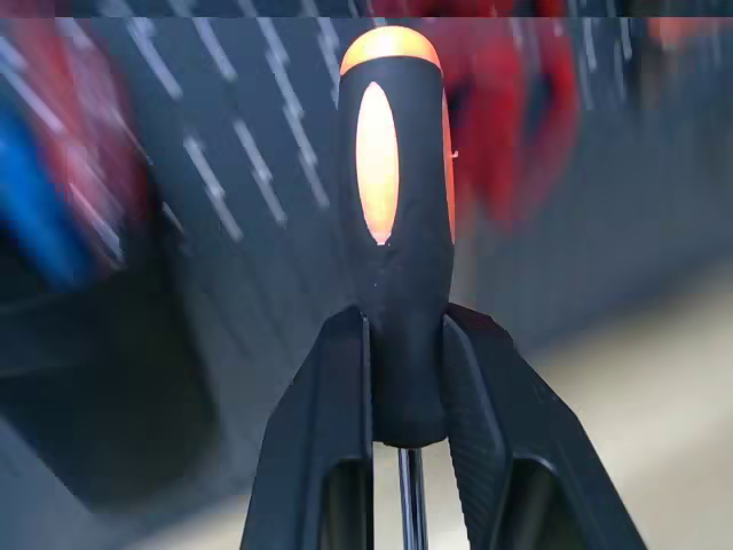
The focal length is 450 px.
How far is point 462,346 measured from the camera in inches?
3.07

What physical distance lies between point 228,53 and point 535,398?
7.13 inches

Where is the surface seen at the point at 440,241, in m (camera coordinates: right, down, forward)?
(0.014, -0.007, 0.088)

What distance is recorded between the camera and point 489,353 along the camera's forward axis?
0.075 m

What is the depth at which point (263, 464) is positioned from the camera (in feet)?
0.201

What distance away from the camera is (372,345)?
0.293ft

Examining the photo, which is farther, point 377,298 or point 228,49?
point 228,49

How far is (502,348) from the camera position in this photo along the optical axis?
76 millimetres

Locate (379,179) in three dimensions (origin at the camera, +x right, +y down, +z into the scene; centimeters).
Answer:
(0.2, -1.8, 8.5)

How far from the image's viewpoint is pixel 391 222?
0.279 feet

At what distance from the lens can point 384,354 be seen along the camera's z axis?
0.088m

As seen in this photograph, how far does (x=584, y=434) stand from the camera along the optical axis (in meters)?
0.063

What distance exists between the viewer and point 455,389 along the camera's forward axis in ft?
0.264

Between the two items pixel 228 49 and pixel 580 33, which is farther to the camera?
pixel 580 33

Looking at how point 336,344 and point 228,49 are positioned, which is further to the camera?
point 228,49

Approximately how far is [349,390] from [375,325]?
0.022 meters

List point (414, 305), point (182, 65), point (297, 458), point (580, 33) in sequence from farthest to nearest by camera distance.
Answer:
point (580, 33) → point (182, 65) → point (414, 305) → point (297, 458)

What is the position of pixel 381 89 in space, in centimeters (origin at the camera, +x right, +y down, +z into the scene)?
(0.3, -3.5, 8.4)

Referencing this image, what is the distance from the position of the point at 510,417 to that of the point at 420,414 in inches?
1.03

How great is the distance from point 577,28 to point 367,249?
0.794 ft

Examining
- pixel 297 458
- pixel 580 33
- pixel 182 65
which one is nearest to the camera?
pixel 297 458
